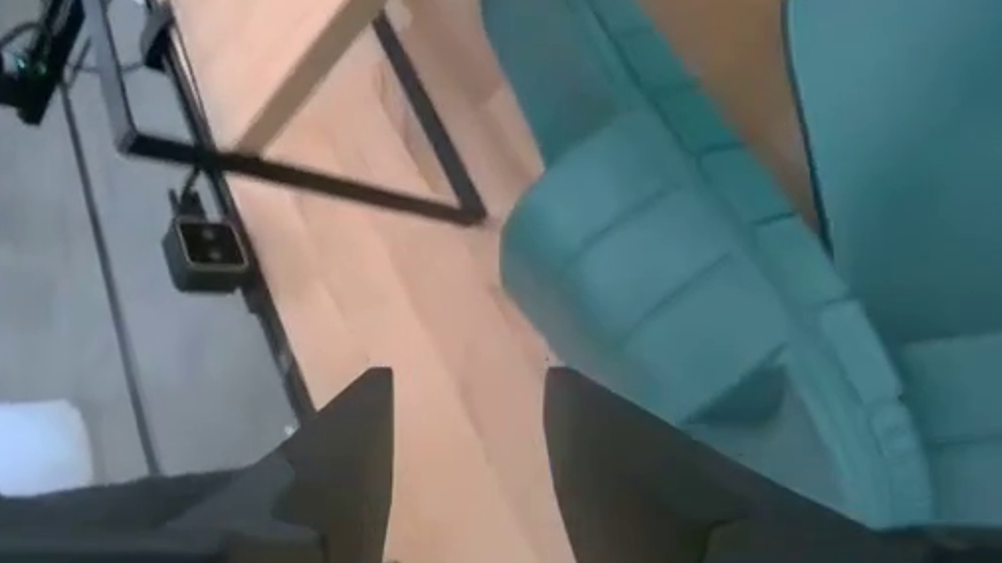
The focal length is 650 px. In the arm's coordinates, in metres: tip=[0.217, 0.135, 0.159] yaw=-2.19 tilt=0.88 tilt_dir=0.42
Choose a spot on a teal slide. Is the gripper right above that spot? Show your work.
Teal slide: at (719, 294)
Spot straight below the gripper: (668, 366)
Error right in the picture ≈ 0.011 m
Error up in the picture ≈ 0.018 m
Picture right, in the arm's axes = (cos(yaw), sin(yaw)) = (cos(-2.19), sin(-2.19)) = (-0.580, -0.814)
Picture up, in the arm's axes = (-sin(yaw), cos(yaw)) = (0.814, -0.580)
Move = error right * picture right + error up * picture up = 0.011 * (-0.580, -0.814) + 0.018 * (0.814, -0.580) = (0.008, -0.019) m
New position = tip + move = (0.217, 0.135) + (0.008, -0.019) = (0.225, 0.116) m
Distance to move = sqrt(0.008^2 + (-0.019)^2) = 0.021 m
Lined up (within 0.02 m)? 0.021 >= 0.02, so no
